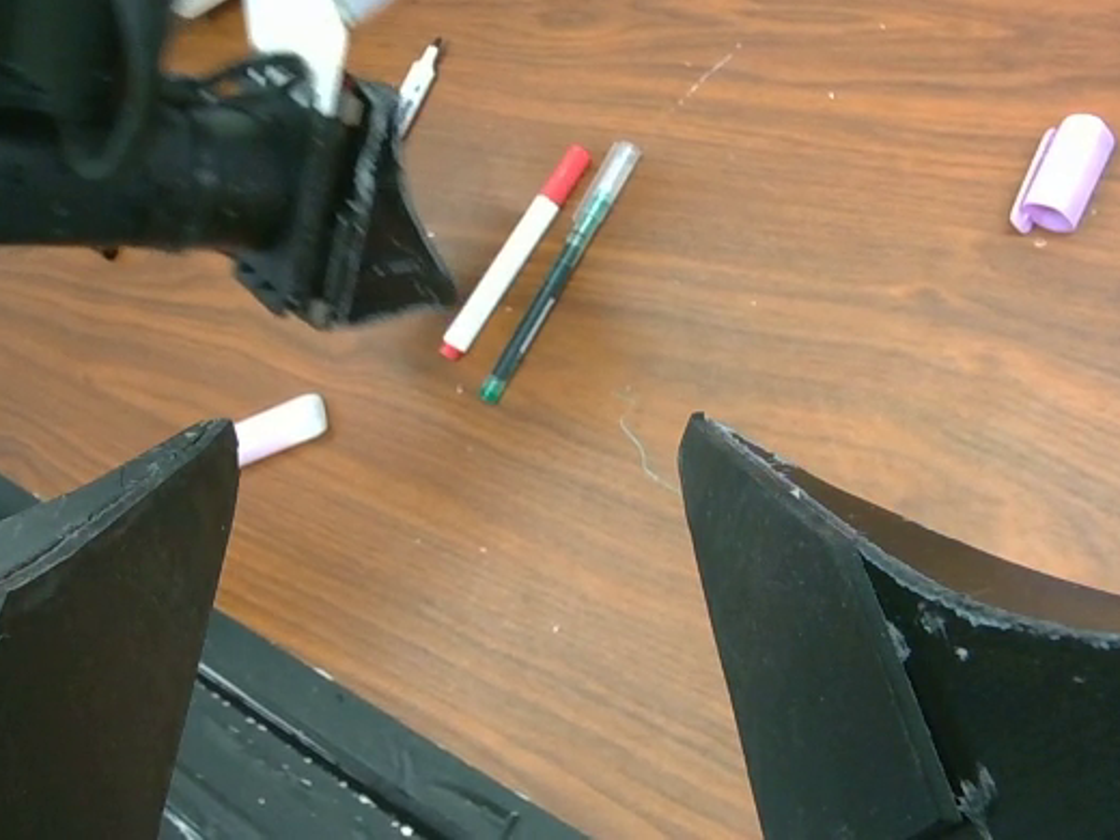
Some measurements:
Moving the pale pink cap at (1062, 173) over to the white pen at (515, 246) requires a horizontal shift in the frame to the left.
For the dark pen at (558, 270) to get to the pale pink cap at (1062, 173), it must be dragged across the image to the right.
